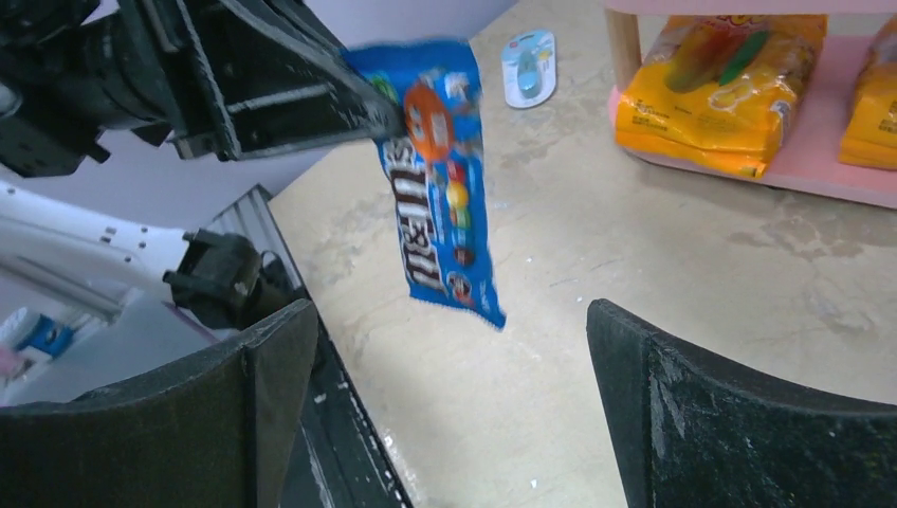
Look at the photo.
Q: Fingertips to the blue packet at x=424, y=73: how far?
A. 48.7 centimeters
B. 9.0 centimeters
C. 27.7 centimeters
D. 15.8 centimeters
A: B.
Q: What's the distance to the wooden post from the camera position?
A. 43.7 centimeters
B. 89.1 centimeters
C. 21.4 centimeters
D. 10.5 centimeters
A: A.
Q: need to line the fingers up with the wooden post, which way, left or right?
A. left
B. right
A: B.
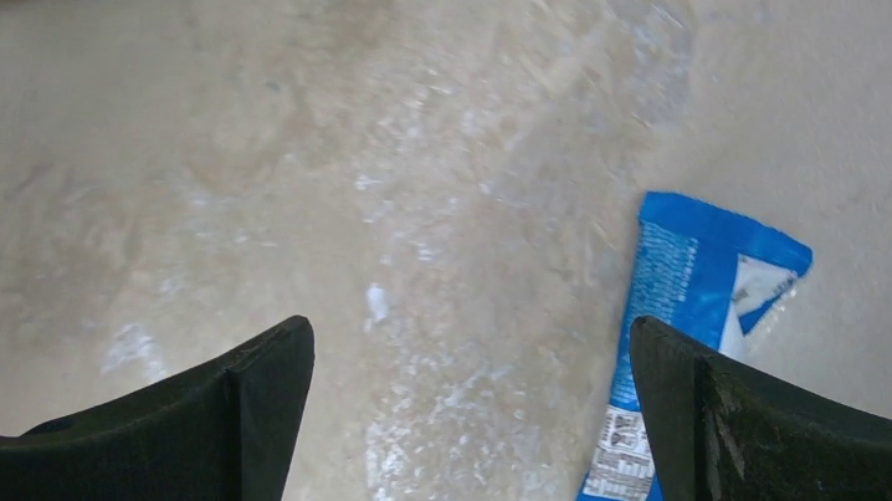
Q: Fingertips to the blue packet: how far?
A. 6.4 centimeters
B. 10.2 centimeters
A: B.
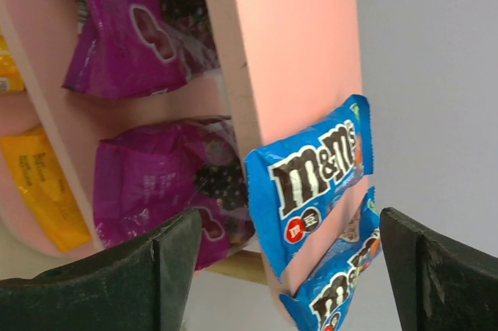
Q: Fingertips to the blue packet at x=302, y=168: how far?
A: 2.2 centimeters
